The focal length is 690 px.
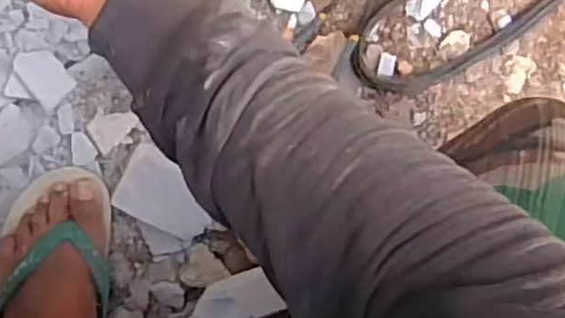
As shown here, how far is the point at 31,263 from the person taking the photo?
0.68 metres

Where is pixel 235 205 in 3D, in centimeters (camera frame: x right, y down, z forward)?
(-2.5, 2.5, 37.2)

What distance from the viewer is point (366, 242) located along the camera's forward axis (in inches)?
13.36

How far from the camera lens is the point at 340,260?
13.52 inches

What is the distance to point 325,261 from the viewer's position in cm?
34.7

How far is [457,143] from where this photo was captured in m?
0.51

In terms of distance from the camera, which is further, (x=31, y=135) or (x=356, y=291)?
(x=31, y=135)

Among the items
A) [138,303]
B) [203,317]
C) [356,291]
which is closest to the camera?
[356,291]

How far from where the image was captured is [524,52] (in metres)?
0.81

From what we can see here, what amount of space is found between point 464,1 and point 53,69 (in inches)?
18.40

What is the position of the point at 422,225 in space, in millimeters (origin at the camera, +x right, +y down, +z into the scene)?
(67, 32, 337)

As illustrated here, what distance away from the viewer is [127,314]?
74.3cm

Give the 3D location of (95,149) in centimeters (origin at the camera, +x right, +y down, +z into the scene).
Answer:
(-20.0, -1.0, 73.7)

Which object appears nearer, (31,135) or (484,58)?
(31,135)

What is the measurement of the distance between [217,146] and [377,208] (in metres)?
0.09

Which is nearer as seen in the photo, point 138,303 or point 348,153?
point 348,153

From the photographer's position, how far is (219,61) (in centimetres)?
36.0

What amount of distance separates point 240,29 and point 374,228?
126 millimetres

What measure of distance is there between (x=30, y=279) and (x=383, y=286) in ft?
1.51

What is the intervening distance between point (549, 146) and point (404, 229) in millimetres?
189

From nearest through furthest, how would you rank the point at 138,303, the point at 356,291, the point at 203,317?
the point at 356,291
the point at 203,317
the point at 138,303

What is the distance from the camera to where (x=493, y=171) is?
47.6 cm

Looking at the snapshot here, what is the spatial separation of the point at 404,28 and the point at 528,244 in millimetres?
496
